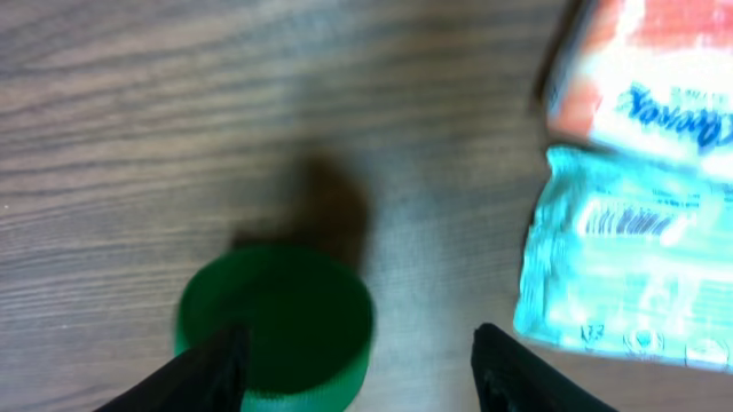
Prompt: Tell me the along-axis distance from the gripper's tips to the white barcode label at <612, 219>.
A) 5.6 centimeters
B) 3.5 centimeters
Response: B

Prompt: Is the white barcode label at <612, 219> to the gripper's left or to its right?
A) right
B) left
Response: A

